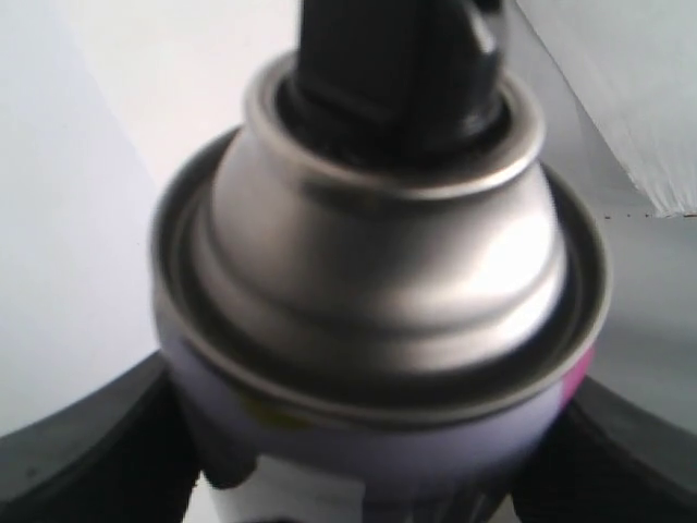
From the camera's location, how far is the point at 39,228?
0.609ft

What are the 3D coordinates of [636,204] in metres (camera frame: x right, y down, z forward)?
(0.374, -0.048, 0.702)

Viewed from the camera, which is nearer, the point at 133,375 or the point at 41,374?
the point at 133,375

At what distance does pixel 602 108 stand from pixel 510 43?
138 mm

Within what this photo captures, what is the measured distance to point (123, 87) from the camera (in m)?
0.221

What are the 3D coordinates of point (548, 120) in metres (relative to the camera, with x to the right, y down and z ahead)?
(0.259, -0.157, 0.698)

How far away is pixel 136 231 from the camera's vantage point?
8.69 inches

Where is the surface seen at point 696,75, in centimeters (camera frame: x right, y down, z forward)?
(38.7, -18.4, 60.0)

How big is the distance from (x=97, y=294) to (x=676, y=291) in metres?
0.765

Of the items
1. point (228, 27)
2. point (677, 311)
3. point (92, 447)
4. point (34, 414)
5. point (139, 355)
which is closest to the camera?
point (92, 447)

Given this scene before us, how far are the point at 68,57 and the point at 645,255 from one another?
740mm

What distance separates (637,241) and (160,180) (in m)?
0.683

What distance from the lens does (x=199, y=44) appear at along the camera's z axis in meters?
0.262

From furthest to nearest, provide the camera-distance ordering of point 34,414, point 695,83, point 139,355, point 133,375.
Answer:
1. point 695,83
2. point 139,355
3. point 34,414
4. point 133,375

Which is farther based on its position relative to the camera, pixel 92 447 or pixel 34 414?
pixel 34 414

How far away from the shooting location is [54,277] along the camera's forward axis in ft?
0.620

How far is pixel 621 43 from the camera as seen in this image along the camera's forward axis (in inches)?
24.21

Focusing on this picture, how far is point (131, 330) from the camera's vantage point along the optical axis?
0.705ft

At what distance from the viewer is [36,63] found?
0.189 m

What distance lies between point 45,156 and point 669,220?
2.360 ft

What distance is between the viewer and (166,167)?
237 mm

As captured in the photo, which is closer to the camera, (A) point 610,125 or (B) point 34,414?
(B) point 34,414

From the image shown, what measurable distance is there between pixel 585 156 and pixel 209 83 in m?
0.577
